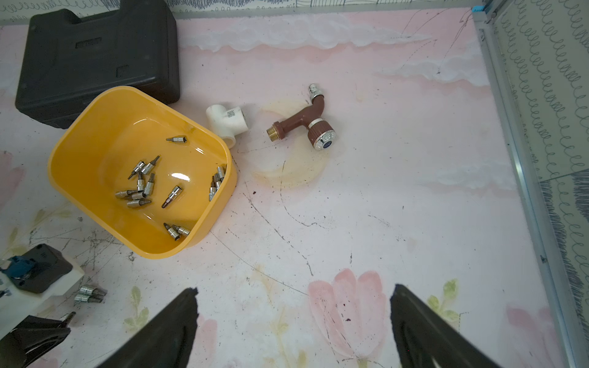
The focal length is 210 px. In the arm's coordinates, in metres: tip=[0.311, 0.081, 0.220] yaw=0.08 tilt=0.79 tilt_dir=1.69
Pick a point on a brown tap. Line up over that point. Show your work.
Brown tap: pixel (307, 118)
Where the gripper would land: (298, 268)
Offset right in the image ≈ 0.016 m
Offset up in the image ≈ 0.206 m
Image right, in the arm's axes = (cos(yaw), sin(yaw)) = (cos(0.08), sin(0.08)) = (0.997, 0.080)
Image up, in the arm's axes = (-sin(yaw), cos(yaw)) = (-0.080, 0.997)
Move = offset right × image right + offset up × image up = 0.016 × (0.997, 0.080) + 0.206 × (-0.080, 0.997) = (-0.001, 0.207) m
New position = tip + move = (0.311, 0.081) + (-0.001, 0.207) = (0.310, 0.288) m
Length of the move = √((-0.001)² + 0.207²) = 0.207 m
Lined up already (within 0.02 m)? 0.207 ≥ 0.02, so no
